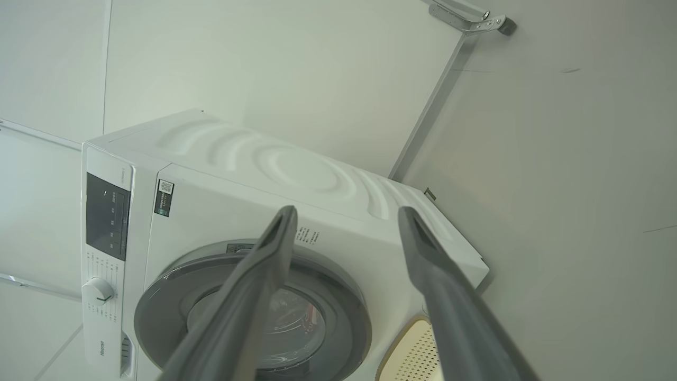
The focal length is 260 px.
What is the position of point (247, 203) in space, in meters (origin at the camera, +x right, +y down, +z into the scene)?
(-0.129, 0.021, 0.383)

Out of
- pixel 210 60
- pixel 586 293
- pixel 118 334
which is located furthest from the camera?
pixel 210 60

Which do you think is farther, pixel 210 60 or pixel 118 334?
pixel 210 60

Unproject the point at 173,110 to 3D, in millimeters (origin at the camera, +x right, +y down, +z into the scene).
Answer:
(-433, -210, 690)

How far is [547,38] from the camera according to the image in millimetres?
463

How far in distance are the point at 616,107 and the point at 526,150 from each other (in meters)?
0.152

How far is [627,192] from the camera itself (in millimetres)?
310

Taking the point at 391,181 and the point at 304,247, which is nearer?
the point at 304,247

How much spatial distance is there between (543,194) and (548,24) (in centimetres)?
32.3

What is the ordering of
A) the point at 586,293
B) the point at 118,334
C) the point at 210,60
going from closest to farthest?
the point at 586,293 < the point at 118,334 < the point at 210,60

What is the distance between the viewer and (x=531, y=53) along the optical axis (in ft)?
1.630

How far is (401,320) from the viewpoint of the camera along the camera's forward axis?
503 mm

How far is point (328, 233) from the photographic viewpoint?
42.1cm

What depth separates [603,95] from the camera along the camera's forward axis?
351 millimetres

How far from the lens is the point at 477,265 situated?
50.2cm

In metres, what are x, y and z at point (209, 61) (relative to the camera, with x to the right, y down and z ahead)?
(-0.321, -0.325, 0.656)

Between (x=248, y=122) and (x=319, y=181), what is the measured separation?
1.092 ft

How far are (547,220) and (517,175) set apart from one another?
0.110m

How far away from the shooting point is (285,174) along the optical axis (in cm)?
50.9

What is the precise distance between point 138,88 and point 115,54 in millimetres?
88

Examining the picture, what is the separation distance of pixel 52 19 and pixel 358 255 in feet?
2.865

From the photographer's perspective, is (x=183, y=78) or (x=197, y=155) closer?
(x=197, y=155)

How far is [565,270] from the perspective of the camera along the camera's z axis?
375 mm
